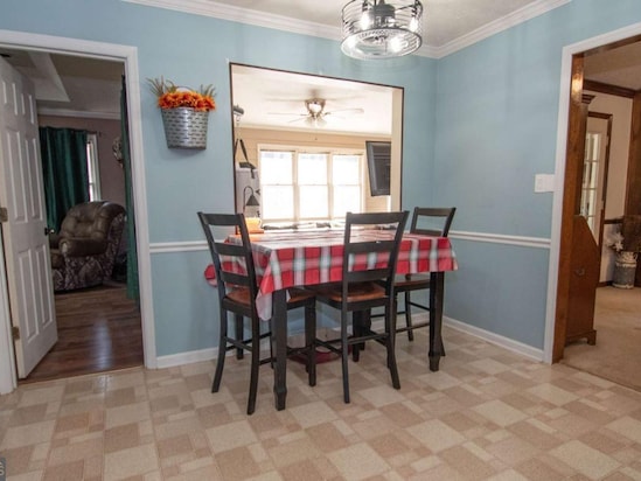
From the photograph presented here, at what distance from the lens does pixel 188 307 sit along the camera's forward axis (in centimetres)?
262

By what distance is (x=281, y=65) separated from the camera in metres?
2.75

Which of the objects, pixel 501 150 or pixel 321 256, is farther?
pixel 501 150

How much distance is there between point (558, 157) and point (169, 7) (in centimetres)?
258

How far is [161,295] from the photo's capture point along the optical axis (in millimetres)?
2540

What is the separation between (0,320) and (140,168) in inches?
45.8

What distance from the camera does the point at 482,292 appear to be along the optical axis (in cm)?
311

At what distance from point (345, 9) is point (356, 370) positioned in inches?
83.1

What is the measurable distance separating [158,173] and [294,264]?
115 centimetres

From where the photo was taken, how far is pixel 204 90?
2515mm

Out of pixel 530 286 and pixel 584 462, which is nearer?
pixel 584 462

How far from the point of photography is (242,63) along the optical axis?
8.57 feet

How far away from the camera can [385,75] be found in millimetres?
3177

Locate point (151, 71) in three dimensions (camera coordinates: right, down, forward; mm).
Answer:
(-1039, -1034, 2371)

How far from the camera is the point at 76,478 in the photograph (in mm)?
1537

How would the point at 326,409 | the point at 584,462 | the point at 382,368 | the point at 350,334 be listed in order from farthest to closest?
the point at 350,334 → the point at 382,368 → the point at 326,409 → the point at 584,462

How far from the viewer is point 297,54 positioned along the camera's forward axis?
2.80 meters

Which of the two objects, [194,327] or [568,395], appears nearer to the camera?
[568,395]

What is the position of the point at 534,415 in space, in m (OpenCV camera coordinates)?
(1.08, 0.88, 2.02)

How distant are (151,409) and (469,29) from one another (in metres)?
3.31

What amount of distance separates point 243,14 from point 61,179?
431 cm

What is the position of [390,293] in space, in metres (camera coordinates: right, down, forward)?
(0.39, 0.30, 2.21)

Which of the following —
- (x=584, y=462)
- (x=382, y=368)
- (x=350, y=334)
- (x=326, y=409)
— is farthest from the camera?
(x=350, y=334)
